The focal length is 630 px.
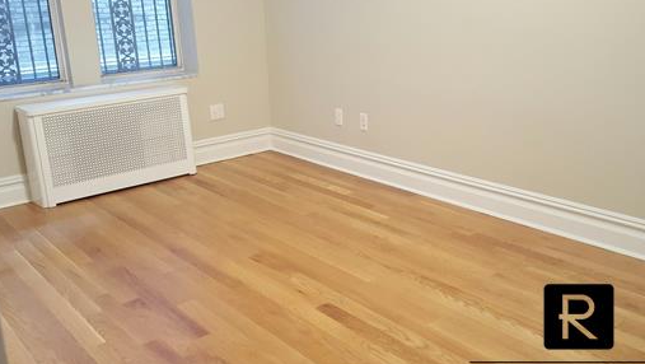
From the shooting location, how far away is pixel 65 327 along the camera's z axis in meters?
2.33

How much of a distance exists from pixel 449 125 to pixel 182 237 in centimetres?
154

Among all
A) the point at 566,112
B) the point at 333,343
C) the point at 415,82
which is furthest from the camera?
the point at 415,82

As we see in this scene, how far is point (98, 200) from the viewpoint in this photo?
3.78 metres

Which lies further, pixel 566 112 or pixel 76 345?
pixel 566 112

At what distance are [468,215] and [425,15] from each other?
1096 millimetres

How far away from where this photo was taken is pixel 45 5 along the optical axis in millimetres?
3827

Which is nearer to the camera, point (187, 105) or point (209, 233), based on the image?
point (209, 233)

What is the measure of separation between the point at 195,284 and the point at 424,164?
1603 mm

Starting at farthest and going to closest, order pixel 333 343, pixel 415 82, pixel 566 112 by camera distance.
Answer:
pixel 415 82, pixel 566 112, pixel 333 343

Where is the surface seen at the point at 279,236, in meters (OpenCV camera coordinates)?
(-0.21, 0.27, 3.14)

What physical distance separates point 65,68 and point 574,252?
3126 millimetres

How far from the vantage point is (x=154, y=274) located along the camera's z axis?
276 centimetres

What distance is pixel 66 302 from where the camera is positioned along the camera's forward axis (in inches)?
99.3

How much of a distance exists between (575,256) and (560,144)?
53cm

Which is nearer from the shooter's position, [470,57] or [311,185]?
[470,57]

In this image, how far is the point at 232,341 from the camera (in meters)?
2.21

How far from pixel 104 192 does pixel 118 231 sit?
682 mm

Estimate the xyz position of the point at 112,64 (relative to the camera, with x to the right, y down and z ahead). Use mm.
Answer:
(-1382, -775, 4168)

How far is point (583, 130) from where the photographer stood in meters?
2.87

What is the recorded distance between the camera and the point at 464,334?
2.22 metres

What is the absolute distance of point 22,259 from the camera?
296cm

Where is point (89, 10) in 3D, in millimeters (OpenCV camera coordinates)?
(-1431, -1051, 3891)
